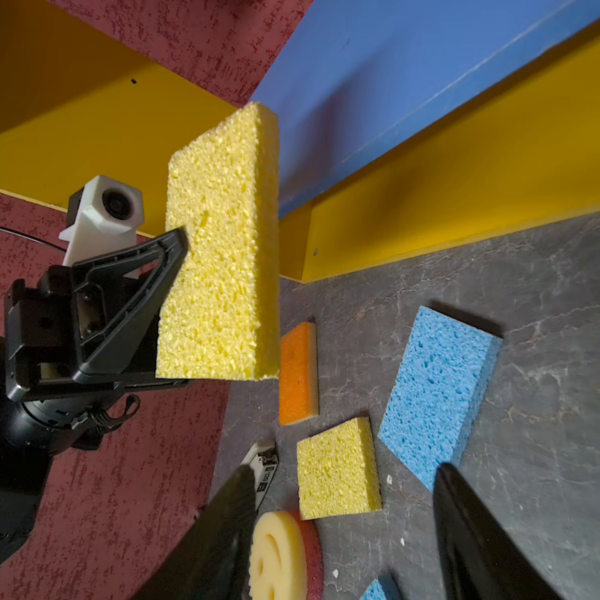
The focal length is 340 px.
Your fingertips get to the yellow sponge at pixel (220,338) if you move the hand 5.5 cm to the left, 0.2 cm up and 6.6 cm forward.
Measured against the claw, the blue sponge at pixel (446,367) lies right.
From the hand's current position, the orange sponge at pixel (300,355) is to the left.
The orange sponge at pixel (300,355) lies at roughly 44.3 cm from the camera.
